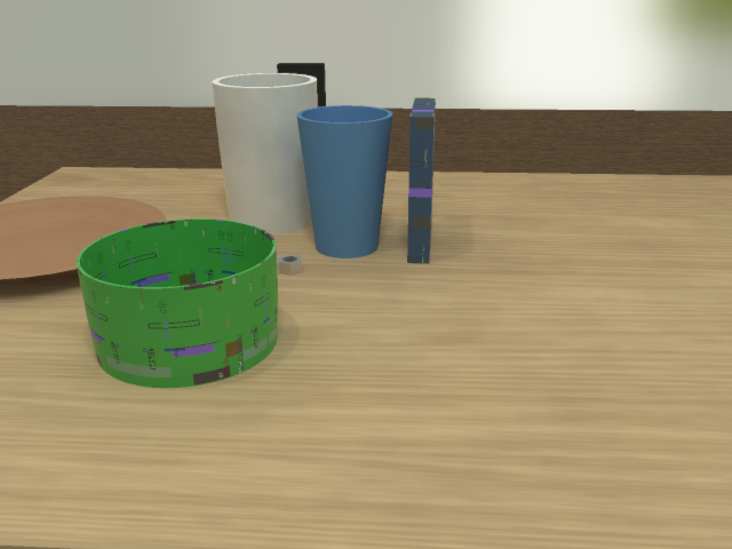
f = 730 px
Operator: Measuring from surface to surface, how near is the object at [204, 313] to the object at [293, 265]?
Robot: 5.6 cm
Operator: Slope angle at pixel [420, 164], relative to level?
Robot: 90°
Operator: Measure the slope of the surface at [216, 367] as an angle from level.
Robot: 86°
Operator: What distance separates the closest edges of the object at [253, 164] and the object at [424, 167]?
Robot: 7.9 cm
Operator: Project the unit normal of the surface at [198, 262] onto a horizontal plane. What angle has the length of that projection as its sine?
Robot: 88°
